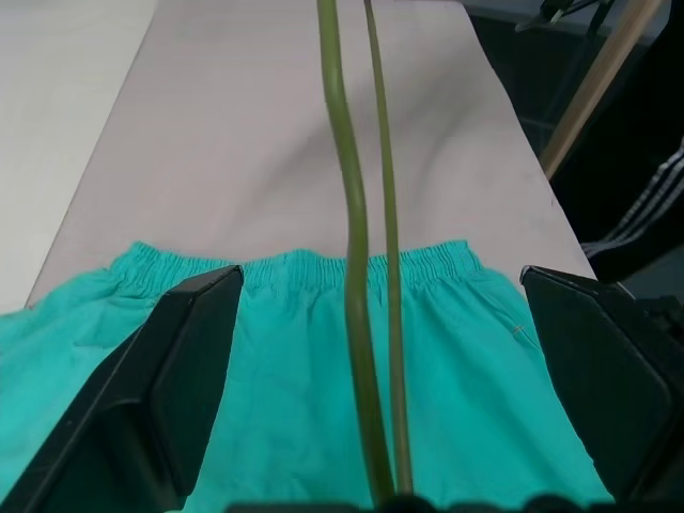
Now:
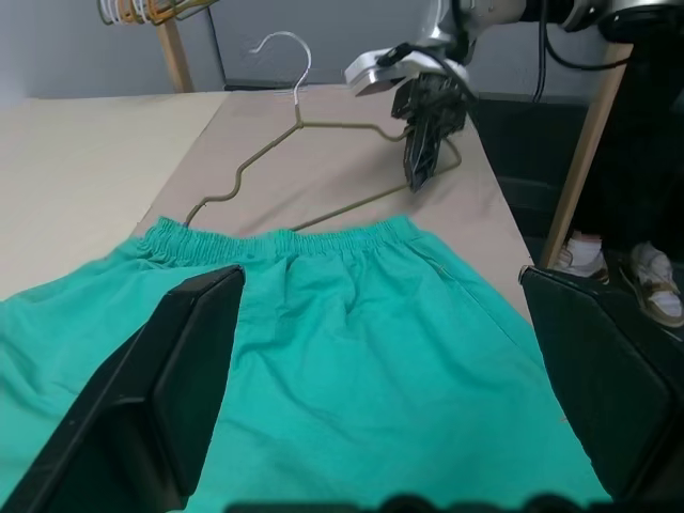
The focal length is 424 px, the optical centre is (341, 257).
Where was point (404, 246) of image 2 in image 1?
[461, 286]
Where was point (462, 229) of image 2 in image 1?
[513, 243]
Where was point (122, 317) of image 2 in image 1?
hidden
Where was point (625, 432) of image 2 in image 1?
on the gripper
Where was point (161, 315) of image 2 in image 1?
on the gripper
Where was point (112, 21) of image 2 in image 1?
out of view
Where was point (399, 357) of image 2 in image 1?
[481, 470]
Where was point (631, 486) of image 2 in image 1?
on the gripper
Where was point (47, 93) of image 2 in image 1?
out of view
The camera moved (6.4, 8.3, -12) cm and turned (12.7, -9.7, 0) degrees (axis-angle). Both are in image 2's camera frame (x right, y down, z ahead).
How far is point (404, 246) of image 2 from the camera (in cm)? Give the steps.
In image 1: (461, 286)
Lens distortion: small
Without the rotation = (461, 286) rotated by (-12.7, 9.7, 0) degrees = (551, 389)
Shift in x = 551 − 404 = 147 px
Pixels from centre = 551 − 341 = 210 px
Depth = (focal length × move right − pixels from centre × move ahead) / shift = (424 × 6.4 − 210 × (-12)) / 147 = (2713.6 − (-2520)) / 147 = 5233.6 / 147 = 35.6 cm
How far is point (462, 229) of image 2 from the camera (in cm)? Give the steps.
In image 1: (513, 243)
Lens distortion: small
Without the rotation = (513, 243) rotated by (-12.7, 9.7, 0) degrees = (608, 341)
Shift in x = 608 − 462 = 146 px
Pixels from centre = 608 − 341 = 267 px
Depth = (focal length × move right − pixels from centre × move ahead) / shift = (424 × 6.4 − 267 × (-12)) / 146 = (2713.6 − (-3204)) / 146 = 5917.6 / 146 = 40.5 cm
